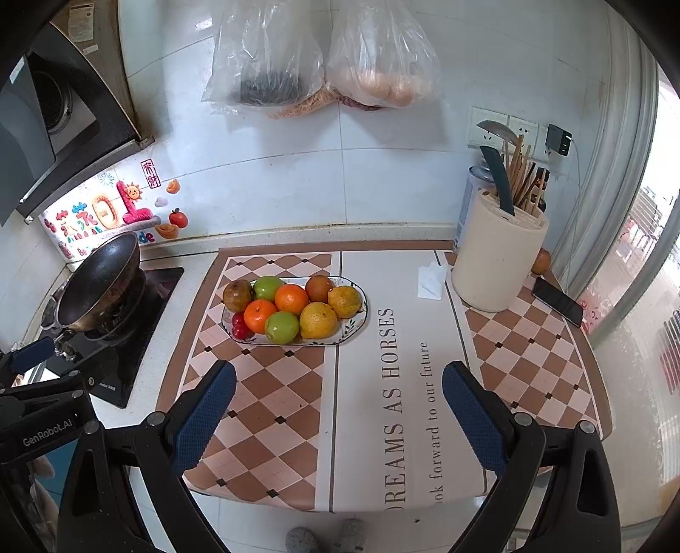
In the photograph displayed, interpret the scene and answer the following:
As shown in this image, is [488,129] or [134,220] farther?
[134,220]

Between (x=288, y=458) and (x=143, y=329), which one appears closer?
(x=288, y=458)

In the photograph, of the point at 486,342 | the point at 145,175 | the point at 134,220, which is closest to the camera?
the point at 486,342

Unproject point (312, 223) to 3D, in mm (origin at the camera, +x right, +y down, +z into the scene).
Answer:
(-63, -155, 611)

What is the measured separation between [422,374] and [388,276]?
225 millimetres

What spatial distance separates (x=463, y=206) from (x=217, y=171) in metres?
0.551

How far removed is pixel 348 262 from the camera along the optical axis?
1.921 feet

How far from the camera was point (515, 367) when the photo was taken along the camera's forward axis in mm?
379

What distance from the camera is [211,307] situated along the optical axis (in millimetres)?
521

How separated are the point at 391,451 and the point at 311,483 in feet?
0.398

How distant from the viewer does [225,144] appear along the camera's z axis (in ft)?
1.482

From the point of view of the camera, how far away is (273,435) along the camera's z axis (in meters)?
0.343

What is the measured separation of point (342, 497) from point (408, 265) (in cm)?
46.6

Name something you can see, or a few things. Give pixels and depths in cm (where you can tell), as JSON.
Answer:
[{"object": "cream utensil holder", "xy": [497, 264], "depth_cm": 38.7}, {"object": "small brown fruit", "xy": [541, 260]}, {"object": "folded tissue", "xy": [432, 281], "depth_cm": 50.4}, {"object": "spray can", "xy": [470, 200]}, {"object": "phone", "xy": [558, 301], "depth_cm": 45.1}]

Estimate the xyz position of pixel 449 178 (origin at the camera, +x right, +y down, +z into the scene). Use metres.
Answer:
(0.240, -0.242, 0.504)

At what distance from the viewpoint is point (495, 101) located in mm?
353

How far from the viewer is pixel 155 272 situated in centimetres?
61.7

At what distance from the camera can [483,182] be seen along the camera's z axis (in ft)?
1.381
